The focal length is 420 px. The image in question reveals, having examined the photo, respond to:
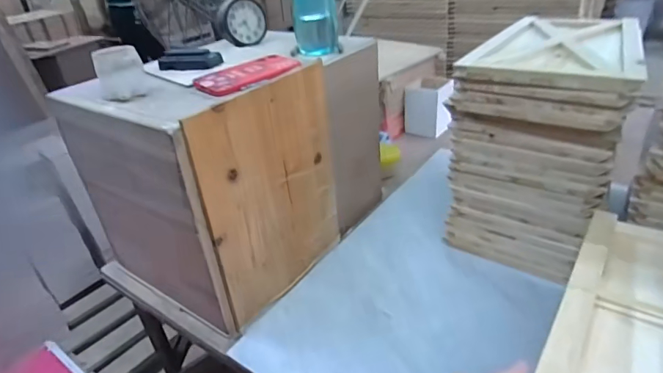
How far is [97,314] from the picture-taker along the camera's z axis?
159.9 centimetres

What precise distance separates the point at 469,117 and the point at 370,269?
323 millimetres

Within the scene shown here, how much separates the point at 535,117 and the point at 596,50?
0.153 m

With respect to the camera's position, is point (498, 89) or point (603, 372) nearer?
point (603, 372)

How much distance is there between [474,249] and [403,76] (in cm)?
60.5

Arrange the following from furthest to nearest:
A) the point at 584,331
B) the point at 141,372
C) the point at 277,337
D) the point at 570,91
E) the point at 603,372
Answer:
1. the point at 141,372
2. the point at 277,337
3. the point at 570,91
4. the point at 584,331
5. the point at 603,372

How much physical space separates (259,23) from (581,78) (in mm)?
600

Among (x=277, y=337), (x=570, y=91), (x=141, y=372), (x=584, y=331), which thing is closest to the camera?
(x=584, y=331)

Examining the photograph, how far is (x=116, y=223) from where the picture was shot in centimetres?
73.3

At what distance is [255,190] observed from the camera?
0.639 meters

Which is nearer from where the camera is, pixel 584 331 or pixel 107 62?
pixel 584 331

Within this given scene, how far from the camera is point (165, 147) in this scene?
1.725 feet

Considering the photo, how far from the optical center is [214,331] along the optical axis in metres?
0.703

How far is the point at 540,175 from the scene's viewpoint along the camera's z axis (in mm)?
653

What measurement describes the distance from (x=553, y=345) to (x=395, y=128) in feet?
3.225

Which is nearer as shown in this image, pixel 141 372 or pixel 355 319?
pixel 355 319

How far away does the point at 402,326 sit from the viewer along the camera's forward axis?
67.3 cm

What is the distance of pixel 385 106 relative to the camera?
1.190 m

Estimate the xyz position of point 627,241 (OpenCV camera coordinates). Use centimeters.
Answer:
(33.7, 6.3, 48.1)

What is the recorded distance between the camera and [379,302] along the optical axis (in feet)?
2.362

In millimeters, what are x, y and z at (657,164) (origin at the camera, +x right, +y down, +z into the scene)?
(426, -28, 552)

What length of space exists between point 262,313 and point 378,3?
1.408 m

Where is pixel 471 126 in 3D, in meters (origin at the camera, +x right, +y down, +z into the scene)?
(0.228, -0.097, 0.686)
